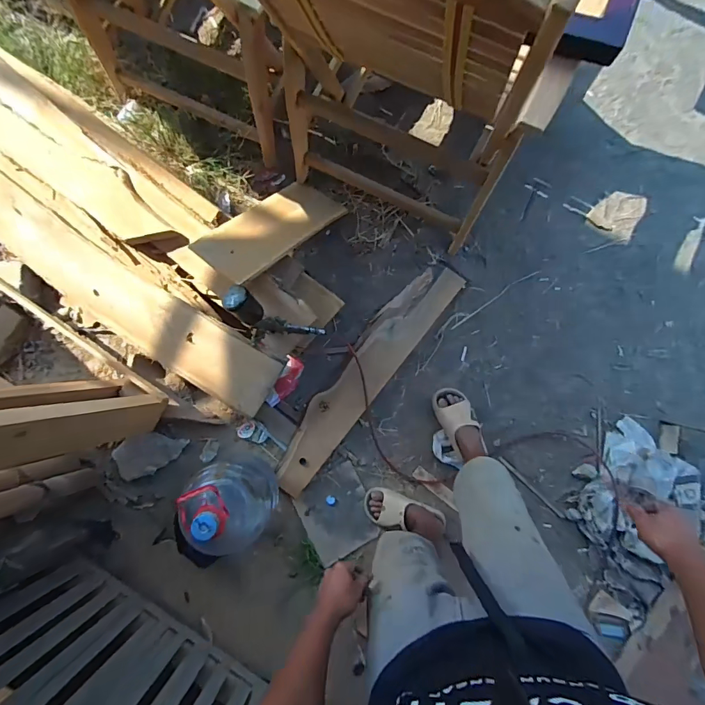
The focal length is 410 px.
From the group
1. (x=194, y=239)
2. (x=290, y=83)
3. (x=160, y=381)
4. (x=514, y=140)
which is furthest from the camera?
(x=160, y=381)

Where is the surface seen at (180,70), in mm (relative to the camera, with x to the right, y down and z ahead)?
(-579, -949, 1393)

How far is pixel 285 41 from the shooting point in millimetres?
985

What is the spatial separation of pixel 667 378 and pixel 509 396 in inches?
18.38

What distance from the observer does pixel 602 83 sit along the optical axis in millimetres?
1363

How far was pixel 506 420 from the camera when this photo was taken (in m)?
1.337

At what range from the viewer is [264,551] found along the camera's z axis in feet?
4.109

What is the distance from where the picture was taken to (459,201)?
4.393 ft

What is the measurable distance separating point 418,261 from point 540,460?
0.749 meters

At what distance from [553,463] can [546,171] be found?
0.950 m

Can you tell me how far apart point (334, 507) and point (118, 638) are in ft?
2.071

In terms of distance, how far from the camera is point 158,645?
1063mm

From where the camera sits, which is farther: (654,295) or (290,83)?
(654,295)

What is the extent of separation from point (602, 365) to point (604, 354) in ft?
0.122

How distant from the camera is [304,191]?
1397 mm

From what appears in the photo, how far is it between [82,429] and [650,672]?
1772 millimetres

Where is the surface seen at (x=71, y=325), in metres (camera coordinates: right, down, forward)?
(-0.919, -0.089, 1.355)

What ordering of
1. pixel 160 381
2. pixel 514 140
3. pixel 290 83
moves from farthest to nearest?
pixel 160 381 → pixel 290 83 → pixel 514 140

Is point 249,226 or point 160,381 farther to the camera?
point 160,381

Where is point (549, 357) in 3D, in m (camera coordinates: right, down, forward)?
(0.642, 0.018, 1.349)

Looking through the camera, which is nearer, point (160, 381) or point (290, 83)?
point (290, 83)

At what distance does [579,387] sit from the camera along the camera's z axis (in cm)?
133.2

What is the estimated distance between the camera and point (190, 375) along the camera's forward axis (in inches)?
51.23
